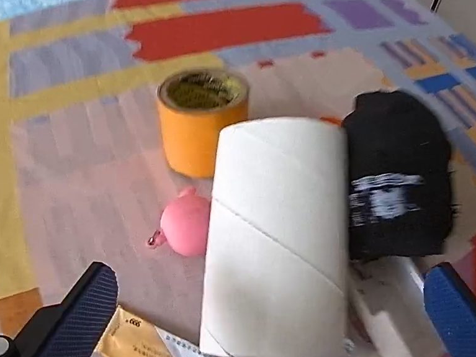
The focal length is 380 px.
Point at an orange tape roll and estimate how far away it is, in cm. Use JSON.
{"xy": [203, 122], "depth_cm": 17.5}
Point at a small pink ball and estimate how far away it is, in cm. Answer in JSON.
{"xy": [187, 228], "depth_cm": 16.2}
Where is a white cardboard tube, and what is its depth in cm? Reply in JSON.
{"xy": [274, 240], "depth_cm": 14.0}
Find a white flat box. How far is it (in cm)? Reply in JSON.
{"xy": [392, 321], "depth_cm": 13.7}
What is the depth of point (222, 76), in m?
0.20
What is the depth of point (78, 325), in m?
0.08
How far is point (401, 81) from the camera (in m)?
0.31
